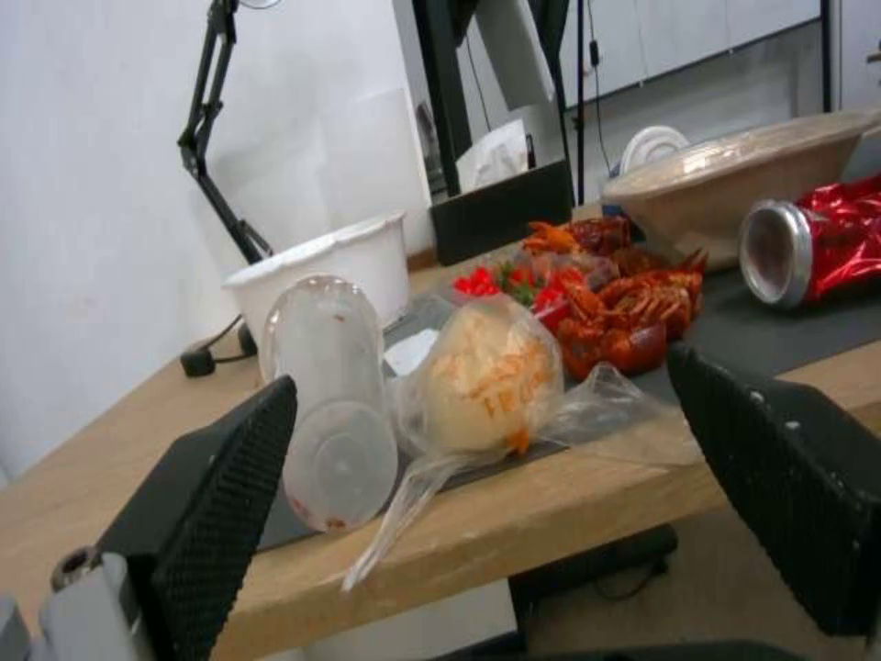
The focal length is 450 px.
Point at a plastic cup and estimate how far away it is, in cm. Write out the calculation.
Location: (322, 336)
Endpoints: (311, 276), (344, 528)
Size in the image = √((344 - 311)² + (528 - 276)²) = 254 px
Real size ≈ 14.4 cm
Distance = focal length · real size / size in the image = 450 · 14.4 / 254 = 25.5 cm
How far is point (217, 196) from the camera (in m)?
0.693
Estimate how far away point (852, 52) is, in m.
2.526
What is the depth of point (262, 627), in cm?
20.4
